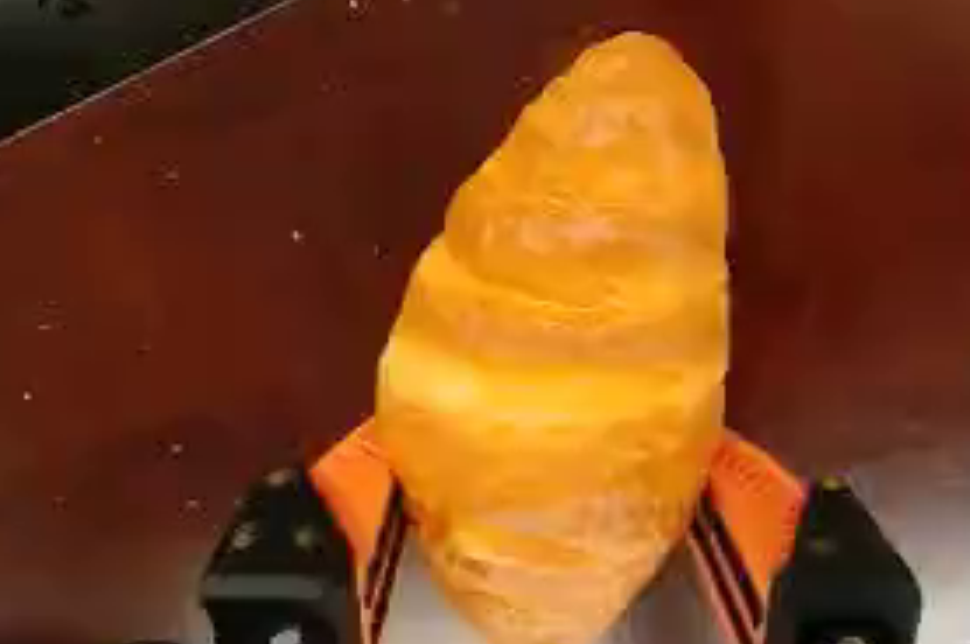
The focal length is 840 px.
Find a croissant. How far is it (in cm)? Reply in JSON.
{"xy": [551, 379], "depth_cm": 13.9}
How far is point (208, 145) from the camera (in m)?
0.171
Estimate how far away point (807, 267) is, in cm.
16.3
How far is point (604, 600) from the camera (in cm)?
15.8
